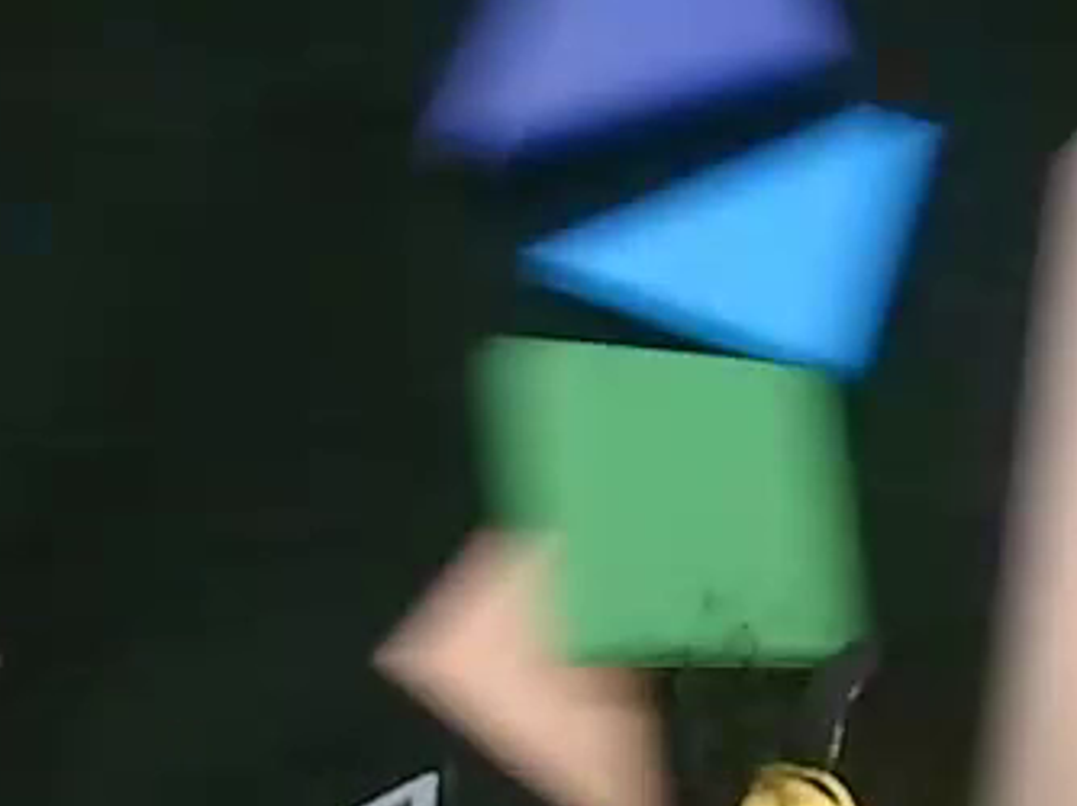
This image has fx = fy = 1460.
> How much jaw opening does the green square seen at (x=685, y=488) require?
4.3 centimetres
> depth of the green square seen at (x=685, y=488)
17.3 centimetres
> How much distance lies between the green square seen at (x=685, y=488) and the blue triangle seen at (x=765, y=259), point to point?
3.4 centimetres
